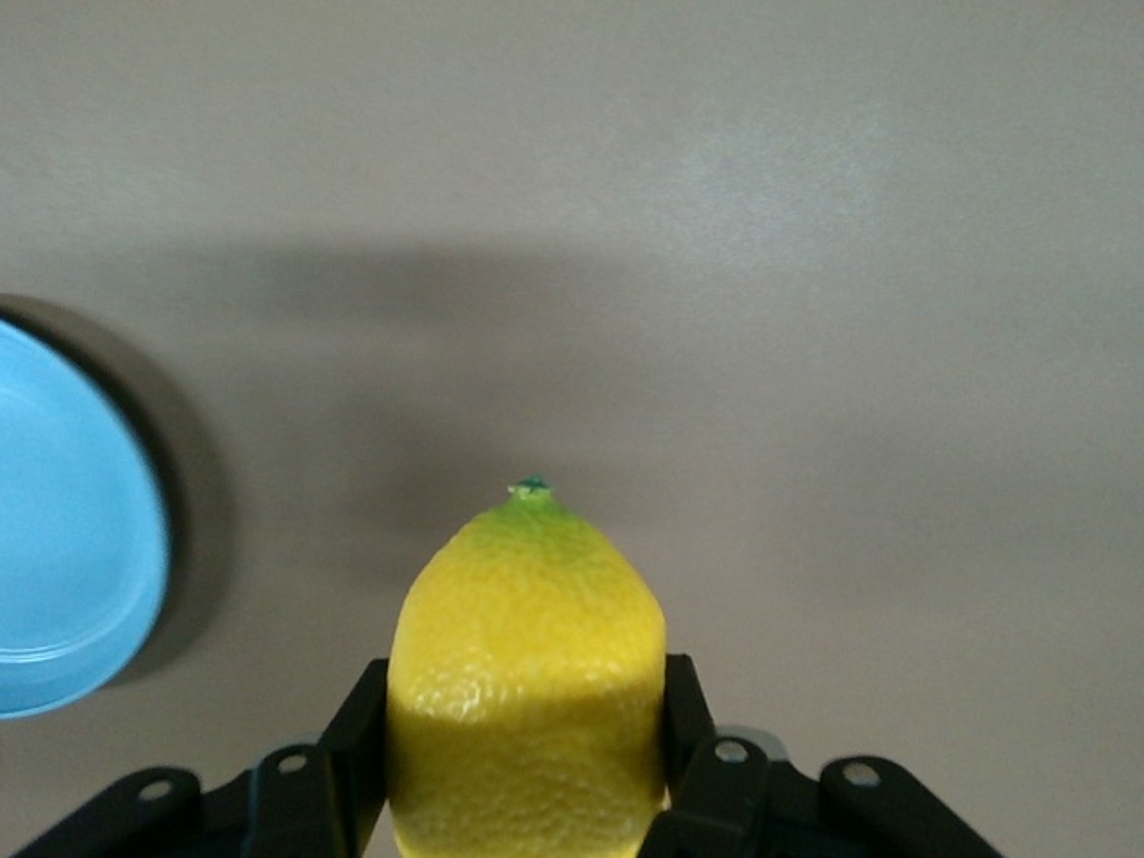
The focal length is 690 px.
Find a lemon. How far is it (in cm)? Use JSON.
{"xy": [522, 742], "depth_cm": 11.8}
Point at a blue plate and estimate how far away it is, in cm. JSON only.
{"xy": [84, 535], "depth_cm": 31.6}
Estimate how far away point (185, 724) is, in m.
0.352
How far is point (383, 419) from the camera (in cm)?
30.8
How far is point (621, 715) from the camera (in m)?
0.123
